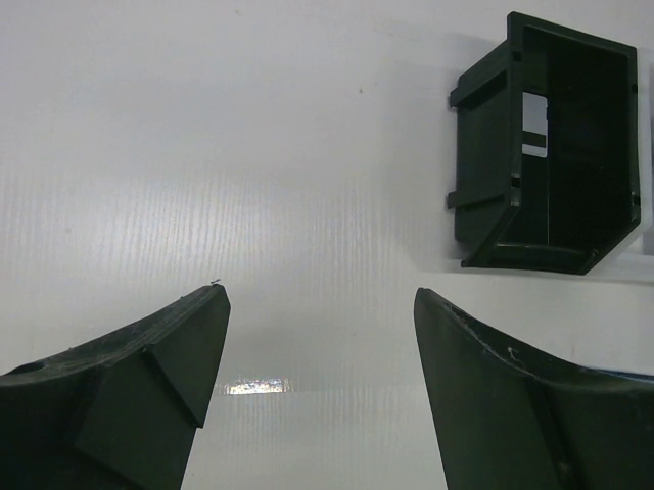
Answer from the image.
Q: Please tell me the depth of the point at column 348, row 456 as seen from the camera.
A: About 29.9cm.
Q: Work out how far the point at column 52, row 470 is from the camera's viewpoint.
A: About 6.2cm.
Q: I want to know how far the point at column 104, row 429 is from the camera.
A: About 7.1cm.
